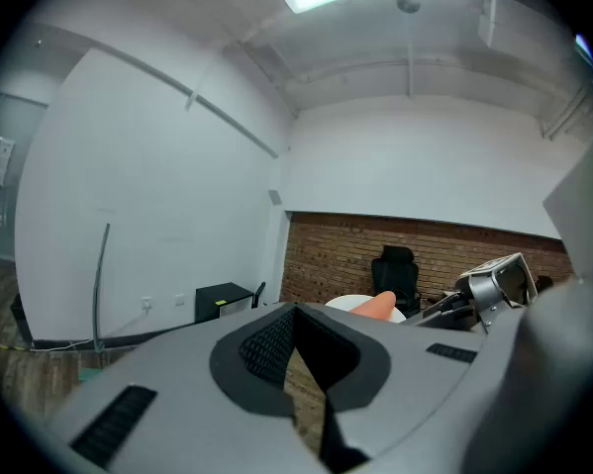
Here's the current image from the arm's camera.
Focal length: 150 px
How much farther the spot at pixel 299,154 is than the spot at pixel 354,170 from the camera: 0.36 m.
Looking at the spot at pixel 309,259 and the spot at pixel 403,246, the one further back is the spot at pixel 309,259.
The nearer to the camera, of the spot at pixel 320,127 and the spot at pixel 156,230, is the spot at pixel 156,230.
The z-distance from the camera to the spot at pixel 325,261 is 1.78 m.
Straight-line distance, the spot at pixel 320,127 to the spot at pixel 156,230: 2.20 m.
